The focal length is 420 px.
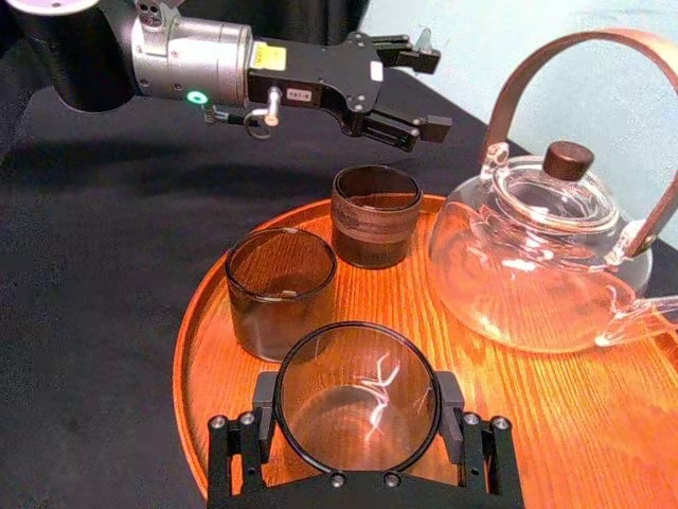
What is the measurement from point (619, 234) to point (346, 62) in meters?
0.219

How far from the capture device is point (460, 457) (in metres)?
0.153

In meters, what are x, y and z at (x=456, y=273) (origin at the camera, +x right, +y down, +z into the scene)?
(0.077, 0.008, 0.280)

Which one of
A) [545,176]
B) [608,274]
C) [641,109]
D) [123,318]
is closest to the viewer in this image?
[608,274]

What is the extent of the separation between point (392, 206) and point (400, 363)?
0.650ft

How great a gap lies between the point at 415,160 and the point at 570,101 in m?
0.190

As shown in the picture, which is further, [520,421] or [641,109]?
[641,109]

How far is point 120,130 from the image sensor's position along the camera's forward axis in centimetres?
52.2

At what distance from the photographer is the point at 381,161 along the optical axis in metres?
0.504

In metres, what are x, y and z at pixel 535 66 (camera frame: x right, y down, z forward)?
(0.119, -0.120, 0.254)

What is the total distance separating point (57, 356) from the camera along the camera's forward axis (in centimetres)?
26.2

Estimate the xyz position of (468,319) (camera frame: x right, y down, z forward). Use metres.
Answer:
(0.086, 0.040, 0.281)

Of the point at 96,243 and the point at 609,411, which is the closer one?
the point at 609,411

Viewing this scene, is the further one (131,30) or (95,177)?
(95,177)

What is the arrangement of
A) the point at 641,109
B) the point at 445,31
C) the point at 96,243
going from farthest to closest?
the point at 445,31, the point at 641,109, the point at 96,243

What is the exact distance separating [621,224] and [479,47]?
0.459m

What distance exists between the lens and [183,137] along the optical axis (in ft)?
1.701

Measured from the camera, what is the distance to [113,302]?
300mm

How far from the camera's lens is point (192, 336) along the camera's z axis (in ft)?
0.888

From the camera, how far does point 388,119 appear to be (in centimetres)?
29.6

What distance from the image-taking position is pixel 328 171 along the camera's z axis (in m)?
0.476

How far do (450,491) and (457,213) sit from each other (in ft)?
0.652

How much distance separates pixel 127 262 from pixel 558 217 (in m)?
0.315
